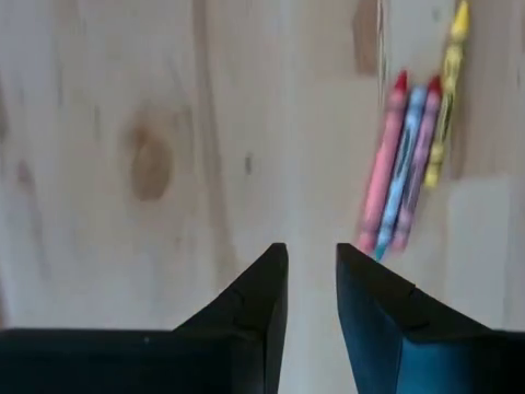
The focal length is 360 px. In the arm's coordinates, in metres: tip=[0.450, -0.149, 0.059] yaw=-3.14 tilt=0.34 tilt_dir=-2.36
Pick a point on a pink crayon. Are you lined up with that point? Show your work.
Pink crayon: pixel (403, 230)
Going straight down, the gripper lands at: (270, 223)
Error right in the picture ≈ 0.072 m
Error up in the picture ≈ -0.006 m
Picture right, in the arm's axes = (cos(yaw), sin(yaw)) = (cos(-3.14), sin(-3.14)) = (-1.000, -0.002)
Picture up, in the arm's axes = (-sin(yaw), cos(yaw)) = (0.002, -1.000)
Move = error right × picture right + error up × picture up = 0.072 × (-1.000, -0.002) + (-0.006) × (0.002, -1.000) = (-0.072, 0.006) m
Goal = tip + move = (0.450, -0.149) + (-0.072, 0.006) = (0.378, -0.143) m
Distance to move = √((-0.072)² + 0.006²) = 0.072 m
Lined up (within 0.02 m)? 0.072 ≥ 0.02, so no
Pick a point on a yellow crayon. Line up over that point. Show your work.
Yellow crayon: pixel (461, 22)
Going straight down, the gripper lands at: (270, 223)
Error right in the picture ≈ 0.096 m
Error up in the picture ≈ 0.101 m
Picture right, in the arm's axes = (cos(yaw), sin(yaw)) = (cos(-3.14), sin(-3.14)) = (-1.000, -0.002)
Picture up, in the arm's axes = (-sin(yaw), cos(yaw)) = (0.002, -1.000)
Move = error right × picture right + error up × picture up = 0.096 × (-1.000, -0.002) + 0.101 × (0.002, -1.000) = (-0.096, -0.101) m
Goal = tip + move = (0.450, -0.149) + (-0.096, -0.101) = (0.354, -0.250) m
Distance to move = √((-0.096)² + (-0.101)²) = 0.139 m
Lined up before the move (within 0.02 m)? 0.139 ≥ 0.02, so no
